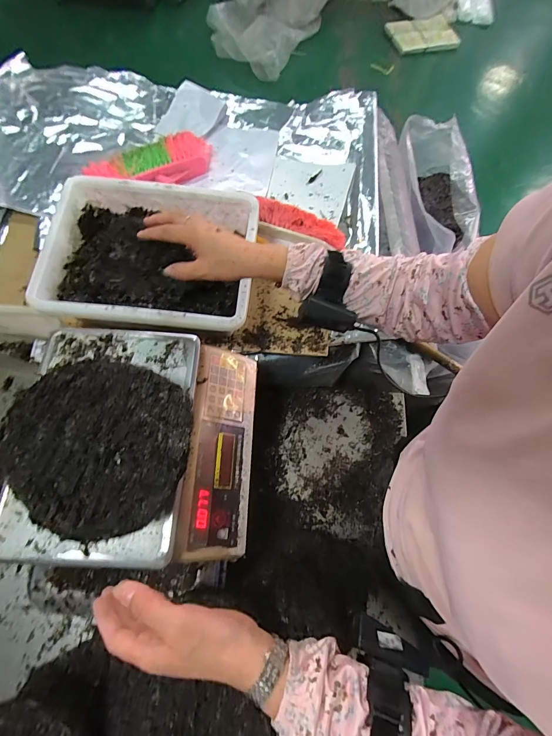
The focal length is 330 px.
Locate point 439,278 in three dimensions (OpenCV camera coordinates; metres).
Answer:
(0.173, -0.095, 0.350)

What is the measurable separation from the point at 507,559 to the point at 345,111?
100.9 centimetres

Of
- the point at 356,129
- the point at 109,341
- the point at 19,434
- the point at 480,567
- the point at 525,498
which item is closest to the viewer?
the point at 525,498

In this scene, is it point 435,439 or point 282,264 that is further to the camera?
point 282,264

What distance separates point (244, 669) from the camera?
274 mm

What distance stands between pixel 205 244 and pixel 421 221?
2.207ft

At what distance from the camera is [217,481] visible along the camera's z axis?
0.508 meters

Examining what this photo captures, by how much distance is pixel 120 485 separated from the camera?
371mm

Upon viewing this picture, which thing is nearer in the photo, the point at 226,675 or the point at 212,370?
the point at 226,675

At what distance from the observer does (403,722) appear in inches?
10.25

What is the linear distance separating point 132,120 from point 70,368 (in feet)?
2.614

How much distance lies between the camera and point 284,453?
29.17 inches

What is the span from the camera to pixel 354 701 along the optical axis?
0.860 ft

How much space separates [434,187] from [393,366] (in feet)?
2.163

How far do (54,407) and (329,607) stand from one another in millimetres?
503

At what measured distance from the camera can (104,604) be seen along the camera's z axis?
1.077 ft

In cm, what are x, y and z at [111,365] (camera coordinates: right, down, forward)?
(-21.2, -0.3, 42.5)

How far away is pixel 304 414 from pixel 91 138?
2.814ft

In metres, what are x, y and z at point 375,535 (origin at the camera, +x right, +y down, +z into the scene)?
(0.209, 0.351, 0.693)

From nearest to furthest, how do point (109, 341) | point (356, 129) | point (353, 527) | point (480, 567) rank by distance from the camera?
1. point (480, 567)
2. point (109, 341)
3. point (353, 527)
4. point (356, 129)

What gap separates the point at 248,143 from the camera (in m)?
0.851

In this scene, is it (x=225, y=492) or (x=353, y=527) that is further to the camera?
(x=353, y=527)

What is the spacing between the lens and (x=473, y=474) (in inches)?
10.29
